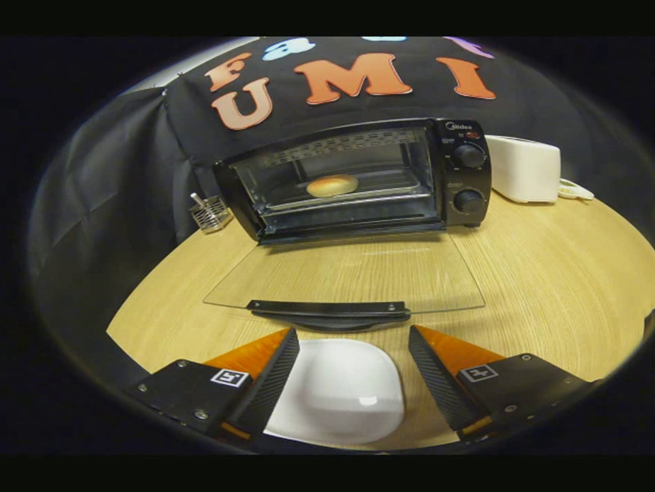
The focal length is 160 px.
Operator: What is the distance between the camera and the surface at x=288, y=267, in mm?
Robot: 284 millimeters
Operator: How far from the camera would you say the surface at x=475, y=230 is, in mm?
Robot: 229 millimeters
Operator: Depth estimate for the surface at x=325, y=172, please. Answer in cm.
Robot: 40.9 centimeters
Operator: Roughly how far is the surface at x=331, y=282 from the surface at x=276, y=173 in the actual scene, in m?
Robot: 0.298 meters
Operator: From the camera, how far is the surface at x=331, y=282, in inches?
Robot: 9.3 inches
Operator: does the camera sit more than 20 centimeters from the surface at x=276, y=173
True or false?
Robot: true
